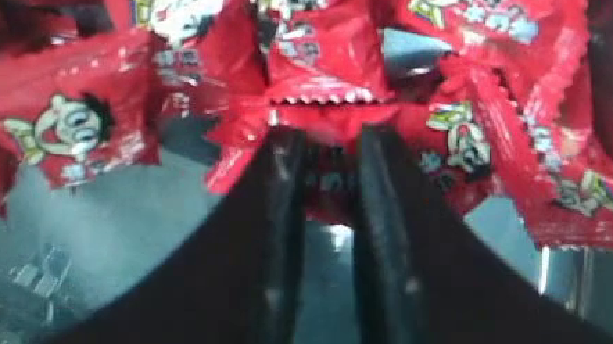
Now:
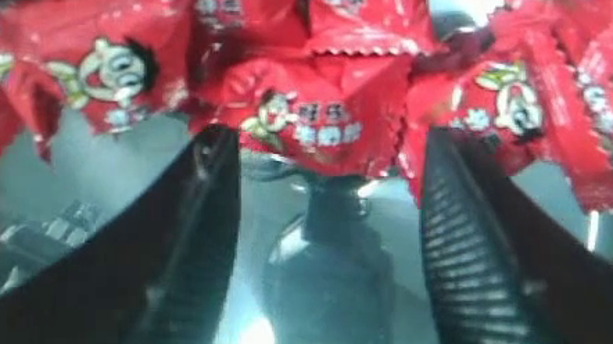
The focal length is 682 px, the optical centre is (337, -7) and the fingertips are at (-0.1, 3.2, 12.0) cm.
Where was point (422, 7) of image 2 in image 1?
[375, 56]
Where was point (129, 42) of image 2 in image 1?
[86, 97]
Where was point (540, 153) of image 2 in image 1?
[491, 190]
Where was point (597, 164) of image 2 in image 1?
[545, 201]
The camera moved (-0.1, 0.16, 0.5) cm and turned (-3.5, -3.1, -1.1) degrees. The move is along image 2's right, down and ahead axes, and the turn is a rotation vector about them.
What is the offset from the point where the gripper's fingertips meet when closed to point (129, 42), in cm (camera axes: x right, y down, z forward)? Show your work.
In image 1: (86, 97)
Lens distortion: small
With the camera's turn undone = (86, 97) rotated by (3.5, 3.1, 1.1) degrees = (127, 49)
Shift in y = 49 - 42 = 7 px, too small to triangulate
Depth ≈ 11.3 cm
Right of the camera = (x - centre x) * depth / focal length = (129 - 337) * 11.3 / 682 = -3.4 cm
Down from the camera = (y - centre y) * depth / focal length = (42 - (-7)) * 11.3 / 682 = 0.8 cm
From the fingertips = (right, down, depth) - fingertips = (-3.4, 0.8, 11.3) - (-0.1, 3.2, 12.0) = (-3.3, -2.4, -0.7) cm
Between the fingers? no
